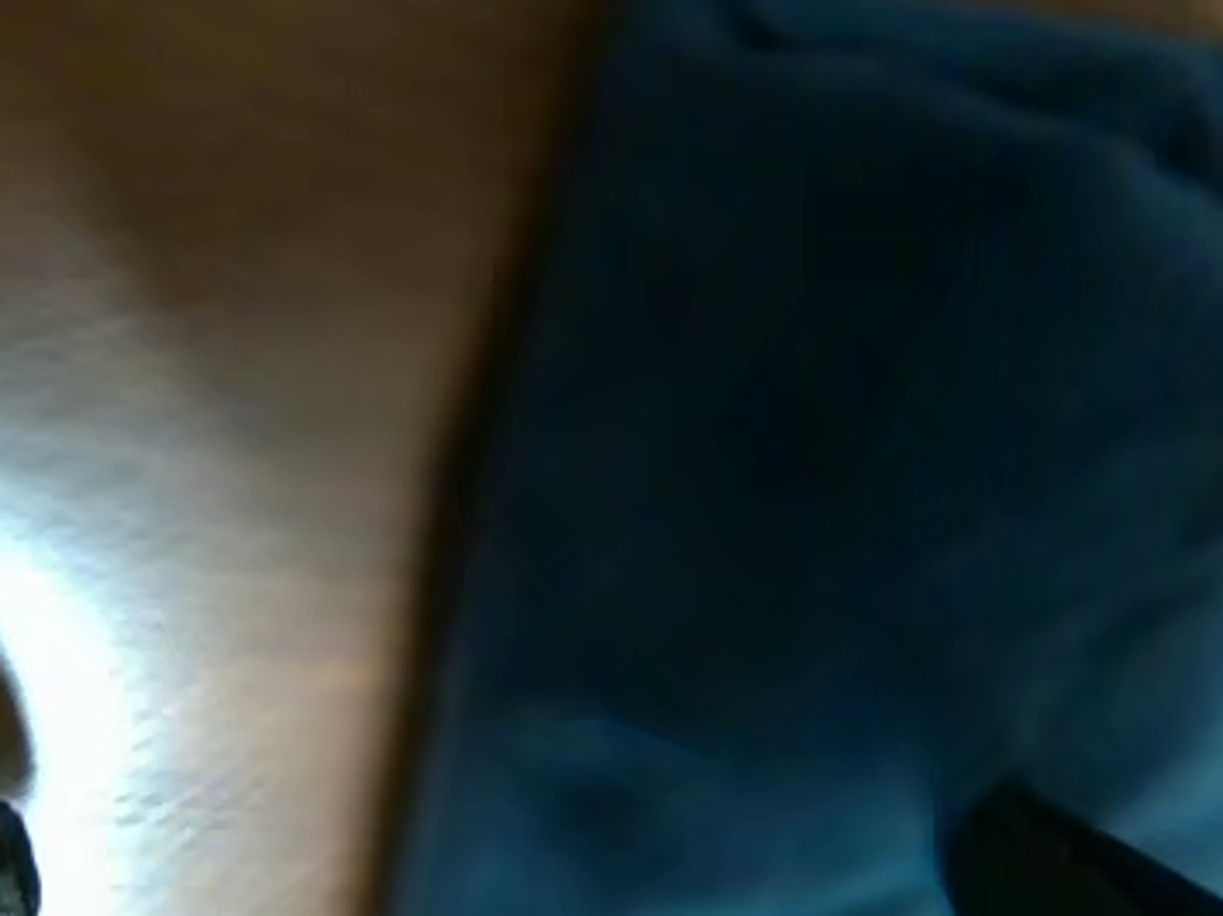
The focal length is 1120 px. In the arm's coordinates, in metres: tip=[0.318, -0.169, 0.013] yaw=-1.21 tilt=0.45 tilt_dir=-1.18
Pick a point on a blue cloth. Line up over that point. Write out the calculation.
Blue cloth: pixel (1049, 394)
Spot straight below the gripper: (388, 695)
Error right in the image ≈ 0.078 m
Error up in the image ≈ 0.024 m
Image right, in the arm's axes = (cos(yaw), sin(yaw)) = (cos(-1.21), sin(-1.21)) = (0.353, -0.936)
Image up, in the arm's axes = (-sin(yaw), cos(yaw)) = (0.936, 0.353)
Move = error right × image right + error up × image up = 0.078 × (0.353, -0.936) + 0.024 × (0.936, 0.353) = (0.050, -0.065) m
Target = tip + move = (0.318, -0.169) + (0.050, -0.065) = (0.368, -0.234) m
Length of the move = √(0.050² + (-0.065)²) = 0.082 m
Lined up to begin with (within 0.02 m)? 0.082 ≥ 0.02, so no
